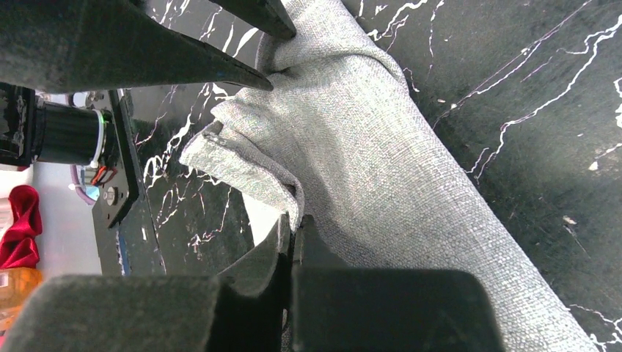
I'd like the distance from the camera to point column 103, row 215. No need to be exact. 34 cm
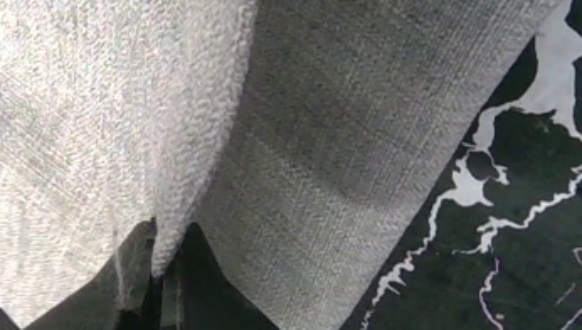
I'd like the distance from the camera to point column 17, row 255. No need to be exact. 19 cm
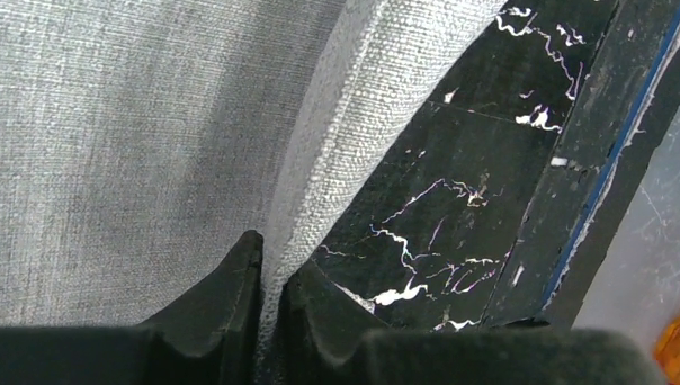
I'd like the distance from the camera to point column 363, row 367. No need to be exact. 4 cm
